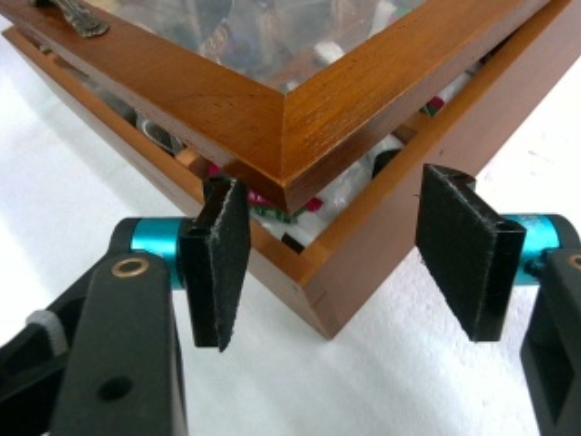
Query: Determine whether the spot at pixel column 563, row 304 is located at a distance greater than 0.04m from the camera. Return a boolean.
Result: true
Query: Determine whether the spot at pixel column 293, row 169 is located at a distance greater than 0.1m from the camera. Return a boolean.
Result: false
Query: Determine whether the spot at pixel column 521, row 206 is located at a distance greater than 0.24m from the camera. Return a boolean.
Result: false
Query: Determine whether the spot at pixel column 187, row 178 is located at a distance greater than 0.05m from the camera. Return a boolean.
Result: true
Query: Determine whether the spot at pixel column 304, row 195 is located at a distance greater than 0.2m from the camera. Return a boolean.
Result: false
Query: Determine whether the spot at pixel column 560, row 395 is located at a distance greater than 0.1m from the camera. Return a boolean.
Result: false
